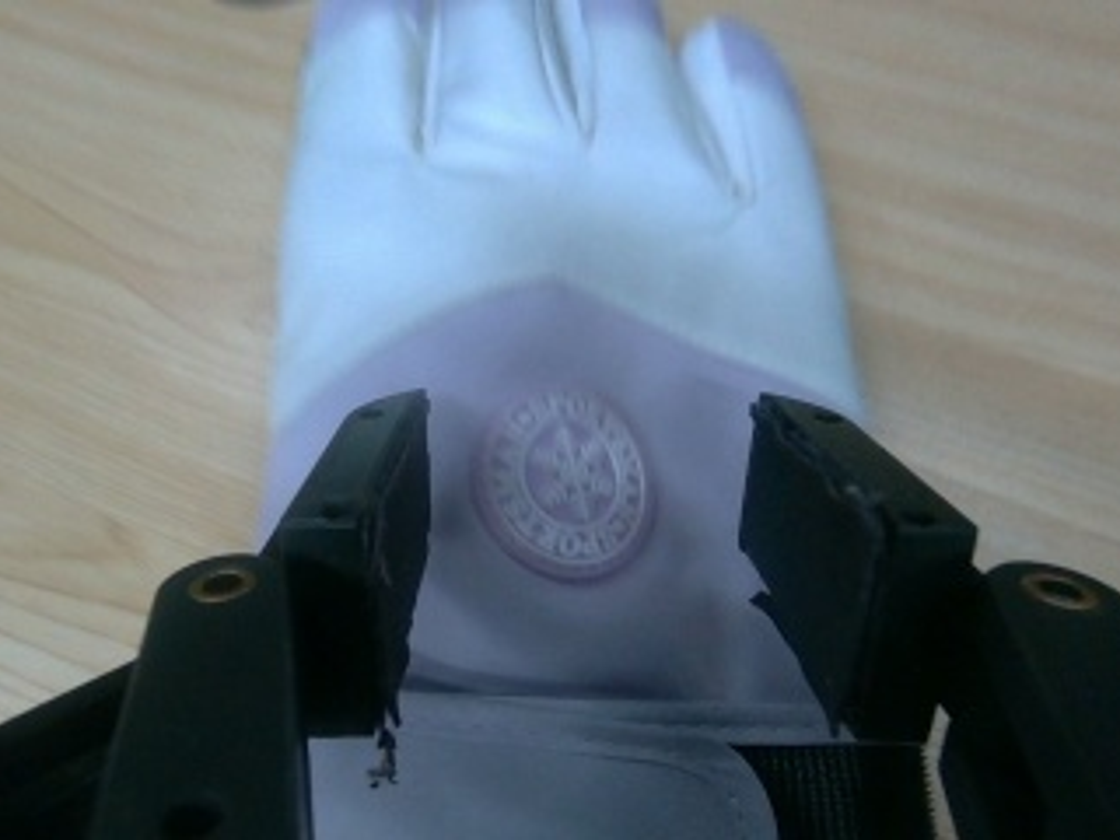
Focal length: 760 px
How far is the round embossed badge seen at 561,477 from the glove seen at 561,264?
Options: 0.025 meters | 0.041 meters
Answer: 0.041 meters
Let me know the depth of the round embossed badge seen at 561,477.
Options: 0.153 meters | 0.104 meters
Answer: 0.104 meters
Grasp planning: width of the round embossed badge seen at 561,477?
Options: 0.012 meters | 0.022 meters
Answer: 0.022 meters
